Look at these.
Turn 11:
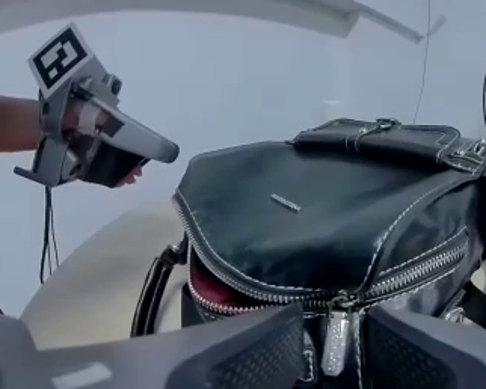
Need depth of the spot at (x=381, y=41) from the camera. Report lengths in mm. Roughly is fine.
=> 1007
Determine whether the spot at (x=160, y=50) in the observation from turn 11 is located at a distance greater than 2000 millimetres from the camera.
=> no
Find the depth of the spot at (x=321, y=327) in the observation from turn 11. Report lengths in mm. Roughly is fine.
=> 95
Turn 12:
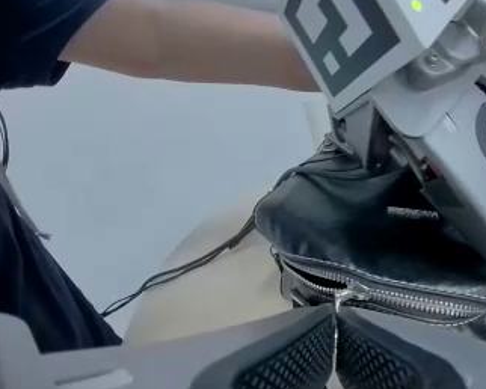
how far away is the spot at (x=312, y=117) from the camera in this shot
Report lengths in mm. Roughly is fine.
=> 524
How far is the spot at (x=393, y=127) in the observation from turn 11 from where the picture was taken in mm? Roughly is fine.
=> 209
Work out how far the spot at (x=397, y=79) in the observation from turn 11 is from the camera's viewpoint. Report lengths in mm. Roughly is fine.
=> 1130
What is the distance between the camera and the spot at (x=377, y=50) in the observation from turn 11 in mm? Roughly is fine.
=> 1020
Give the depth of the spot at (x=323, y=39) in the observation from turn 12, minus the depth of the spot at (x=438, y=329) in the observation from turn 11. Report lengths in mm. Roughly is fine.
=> 45
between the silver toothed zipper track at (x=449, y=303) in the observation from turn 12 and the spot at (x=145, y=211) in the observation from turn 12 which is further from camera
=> spot at (x=145, y=211) in the observation from turn 12
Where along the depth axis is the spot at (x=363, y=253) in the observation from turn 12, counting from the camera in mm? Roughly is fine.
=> 116
